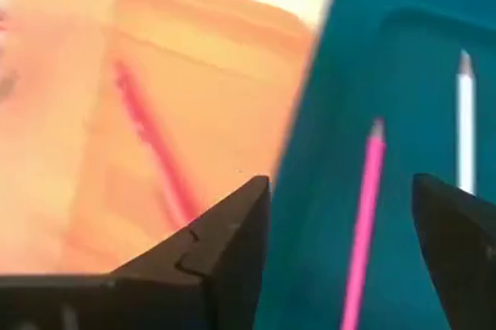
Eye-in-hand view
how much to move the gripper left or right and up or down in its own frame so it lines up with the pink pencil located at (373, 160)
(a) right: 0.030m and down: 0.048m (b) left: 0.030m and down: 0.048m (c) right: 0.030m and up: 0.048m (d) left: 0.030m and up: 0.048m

a

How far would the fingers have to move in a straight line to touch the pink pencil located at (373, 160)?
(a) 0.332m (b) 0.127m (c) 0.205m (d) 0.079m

b

